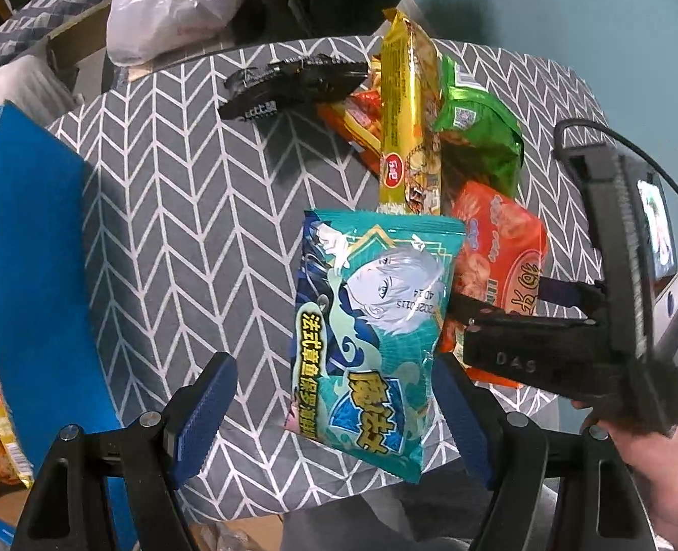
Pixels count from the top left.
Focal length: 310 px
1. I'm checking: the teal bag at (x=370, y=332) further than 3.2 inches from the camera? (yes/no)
Yes
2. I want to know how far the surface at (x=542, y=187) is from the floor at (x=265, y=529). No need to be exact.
~48 inches
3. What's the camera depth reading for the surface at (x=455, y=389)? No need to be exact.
~4 inches
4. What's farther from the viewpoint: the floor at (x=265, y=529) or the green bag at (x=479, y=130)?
The floor
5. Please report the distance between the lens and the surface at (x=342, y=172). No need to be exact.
~9 inches
